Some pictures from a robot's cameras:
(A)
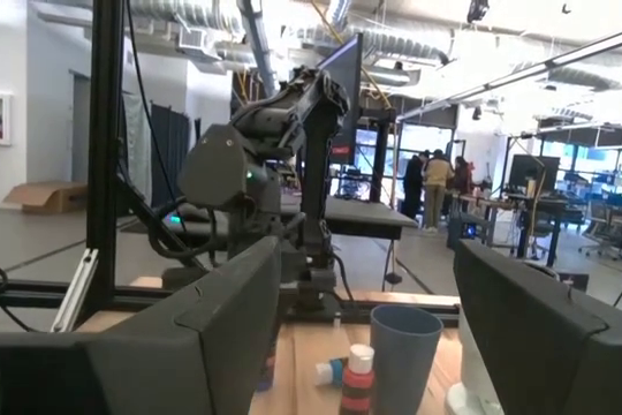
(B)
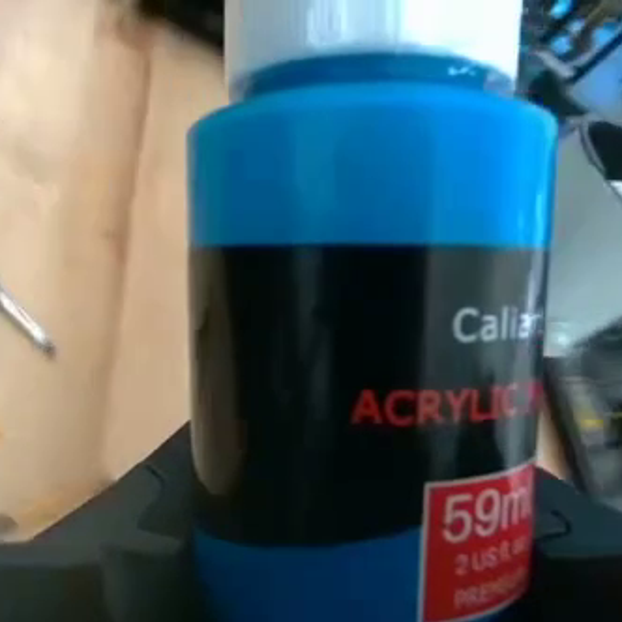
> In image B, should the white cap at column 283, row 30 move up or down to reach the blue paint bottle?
down
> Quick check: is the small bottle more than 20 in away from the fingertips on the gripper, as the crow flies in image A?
No.
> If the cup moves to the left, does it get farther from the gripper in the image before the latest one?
No.
